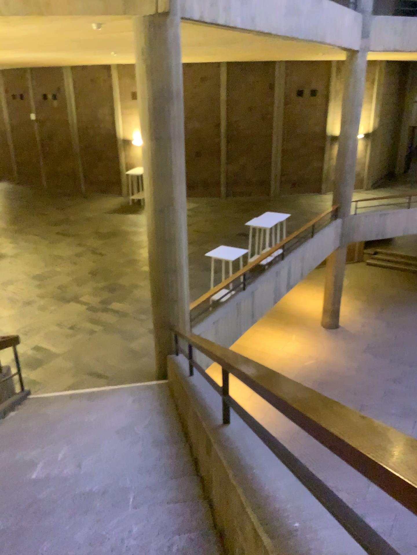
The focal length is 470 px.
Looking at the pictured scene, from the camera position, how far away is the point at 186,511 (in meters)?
2.38

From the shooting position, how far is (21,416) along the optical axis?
4840 mm

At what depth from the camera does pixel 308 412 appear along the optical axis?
1.10 m

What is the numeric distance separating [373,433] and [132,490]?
2370 mm

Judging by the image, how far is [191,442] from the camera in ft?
10.3

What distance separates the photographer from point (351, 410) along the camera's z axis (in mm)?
1058

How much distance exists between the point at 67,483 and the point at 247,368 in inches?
77.2

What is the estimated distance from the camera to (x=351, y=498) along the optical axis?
104cm

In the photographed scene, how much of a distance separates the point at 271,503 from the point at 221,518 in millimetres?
543

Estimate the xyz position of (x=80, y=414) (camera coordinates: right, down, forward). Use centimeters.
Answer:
(-131, 147, 477)

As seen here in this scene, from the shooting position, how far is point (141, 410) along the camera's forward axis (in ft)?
15.5

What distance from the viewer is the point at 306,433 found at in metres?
1.20

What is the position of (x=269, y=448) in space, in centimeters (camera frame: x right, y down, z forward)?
(22, 62, 163)

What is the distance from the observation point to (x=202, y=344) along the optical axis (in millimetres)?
2627

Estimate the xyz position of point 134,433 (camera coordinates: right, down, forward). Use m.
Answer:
(-0.62, 1.38, 3.95)
